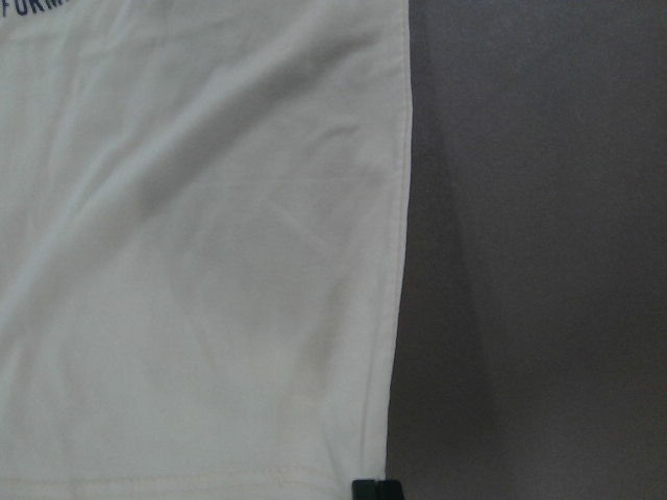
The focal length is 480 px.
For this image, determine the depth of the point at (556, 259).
18.5 cm or so.
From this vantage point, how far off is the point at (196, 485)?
The depth is 20.2 cm.
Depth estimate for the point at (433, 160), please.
19.1 cm or so.
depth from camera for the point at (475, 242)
Around 18.9 cm.
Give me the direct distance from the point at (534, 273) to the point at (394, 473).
roughly 9.6 cm
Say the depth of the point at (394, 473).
Around 19.2 cm.
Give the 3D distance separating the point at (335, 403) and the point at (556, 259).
It's about 10.3 cm.
